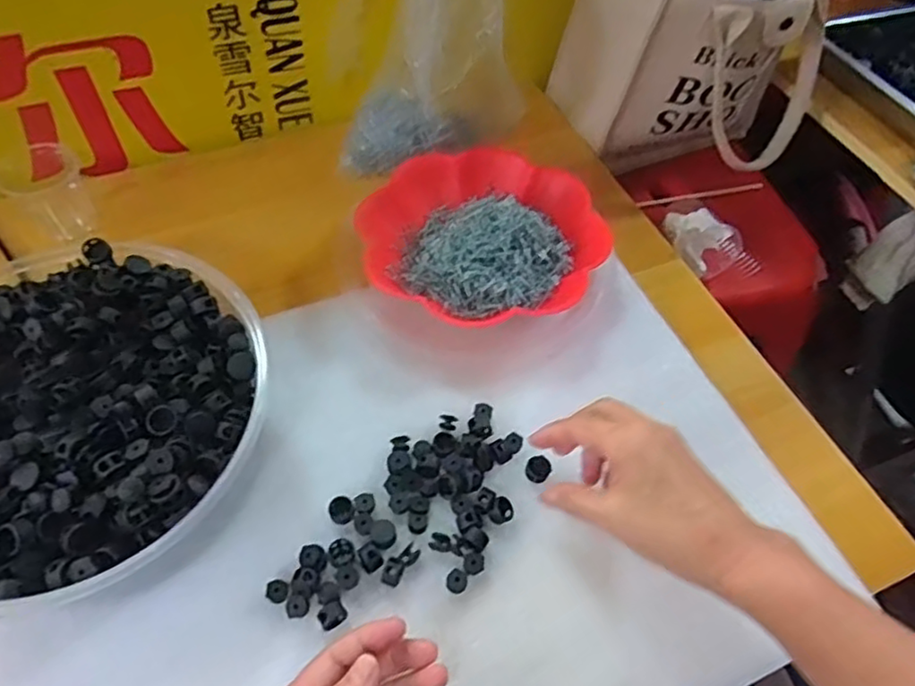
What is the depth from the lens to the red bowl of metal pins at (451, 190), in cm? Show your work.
Edges: (359, 237), (613, 237)
Actual span across the view ≈ 22.7 cm
Apparent span = 613 - 359 = 254 px
Focal length ≈ 650 px
Depth = focal length · actual span / apparent span = 650 · 22.7 / 254 = 58.1 cm
